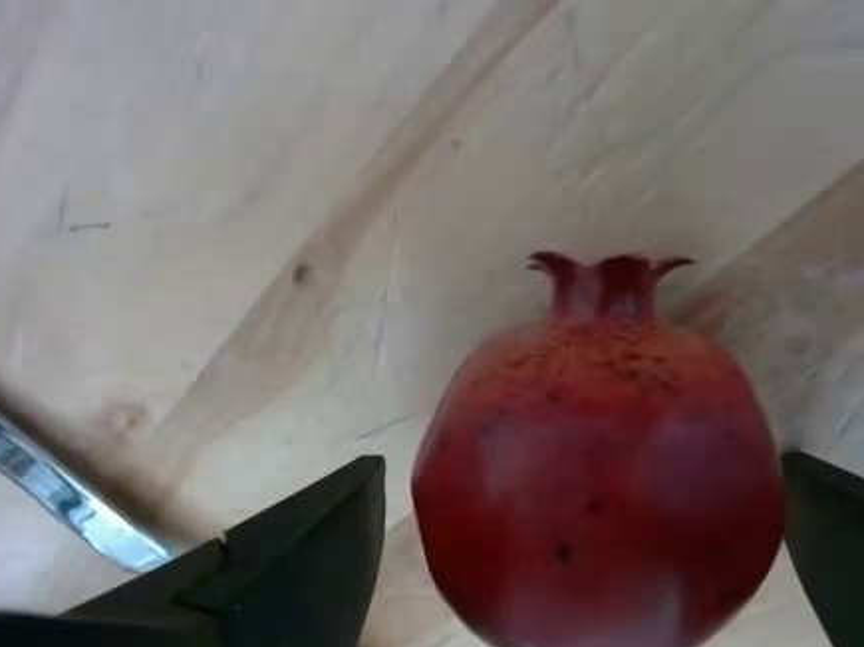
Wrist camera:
What's the camera's distance to the red fruit in cm? No need to be exact.
7 centimetres.
